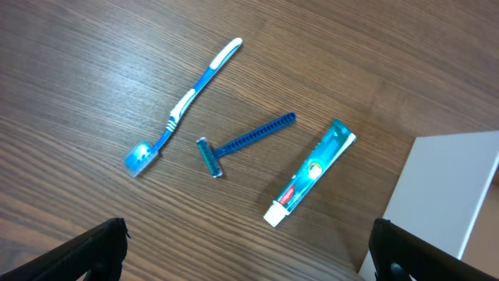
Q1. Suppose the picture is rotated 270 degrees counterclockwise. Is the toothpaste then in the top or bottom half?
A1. bottom

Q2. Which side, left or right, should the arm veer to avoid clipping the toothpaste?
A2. left

